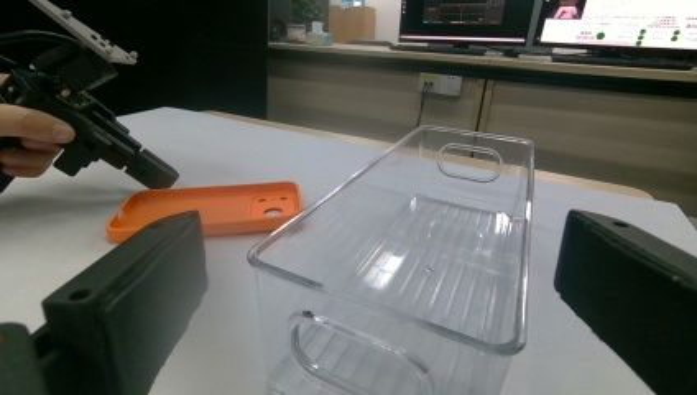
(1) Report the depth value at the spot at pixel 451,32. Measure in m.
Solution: approx. 1.74 m
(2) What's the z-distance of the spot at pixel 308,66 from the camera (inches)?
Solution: approx. 67 in
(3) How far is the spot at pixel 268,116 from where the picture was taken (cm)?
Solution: approx. 190 cm
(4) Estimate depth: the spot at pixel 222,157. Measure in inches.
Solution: approx. 18 in
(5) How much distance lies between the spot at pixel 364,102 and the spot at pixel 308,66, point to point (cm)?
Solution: approx. 32 cm
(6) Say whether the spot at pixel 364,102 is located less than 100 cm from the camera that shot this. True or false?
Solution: false
